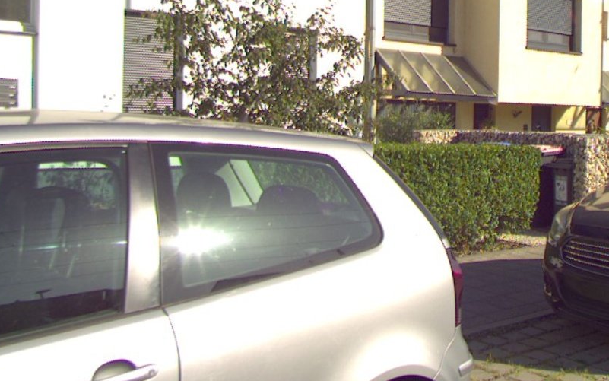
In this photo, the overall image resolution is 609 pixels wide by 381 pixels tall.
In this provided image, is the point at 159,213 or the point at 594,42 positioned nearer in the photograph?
the point at 159,213

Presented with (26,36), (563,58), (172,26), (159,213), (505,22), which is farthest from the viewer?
(563,58)

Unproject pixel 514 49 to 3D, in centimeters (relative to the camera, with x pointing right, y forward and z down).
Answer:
(444, 1539, -286)

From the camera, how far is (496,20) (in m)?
15.2

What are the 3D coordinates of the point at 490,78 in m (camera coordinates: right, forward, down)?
(3.94, 15.46, -2.25)

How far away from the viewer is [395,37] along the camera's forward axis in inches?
582

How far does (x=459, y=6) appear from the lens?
51.8ft

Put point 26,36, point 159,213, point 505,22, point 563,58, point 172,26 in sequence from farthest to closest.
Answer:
point 563,58, point 505,22, point 26,36, point 172,26, point 159,213

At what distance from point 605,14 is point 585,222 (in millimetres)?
16344

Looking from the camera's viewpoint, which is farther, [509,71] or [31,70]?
[509,71]

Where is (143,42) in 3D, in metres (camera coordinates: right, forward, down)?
(-2.50, 11.99, -2.23)

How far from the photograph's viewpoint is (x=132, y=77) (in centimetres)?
1198

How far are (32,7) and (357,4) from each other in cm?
587

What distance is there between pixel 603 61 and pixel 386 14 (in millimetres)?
6029

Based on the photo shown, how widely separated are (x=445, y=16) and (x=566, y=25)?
311cm

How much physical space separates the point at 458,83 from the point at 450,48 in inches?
29.5

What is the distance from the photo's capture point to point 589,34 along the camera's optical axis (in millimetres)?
16921

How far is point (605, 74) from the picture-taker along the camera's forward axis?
18.7 meters

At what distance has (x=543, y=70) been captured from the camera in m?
16.0

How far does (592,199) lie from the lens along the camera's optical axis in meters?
5.23

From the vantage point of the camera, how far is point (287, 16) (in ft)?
35.5

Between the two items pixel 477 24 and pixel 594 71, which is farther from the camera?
pixel 594 71

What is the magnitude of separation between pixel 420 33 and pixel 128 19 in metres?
6.34
